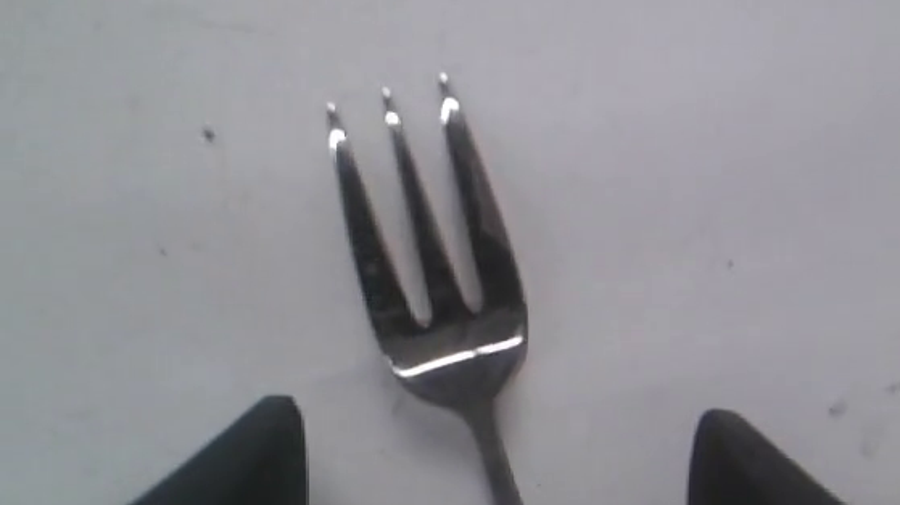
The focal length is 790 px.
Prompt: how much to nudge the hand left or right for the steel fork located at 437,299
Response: It comes to 0.012 m left.

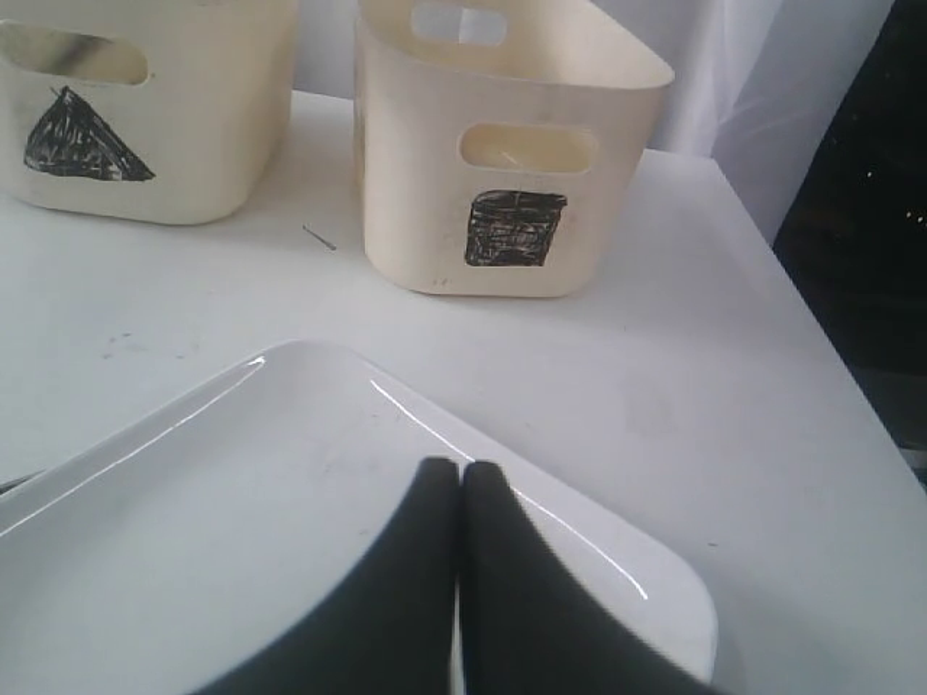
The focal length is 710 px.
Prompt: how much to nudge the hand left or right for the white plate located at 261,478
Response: It comes to 0.081 m left.

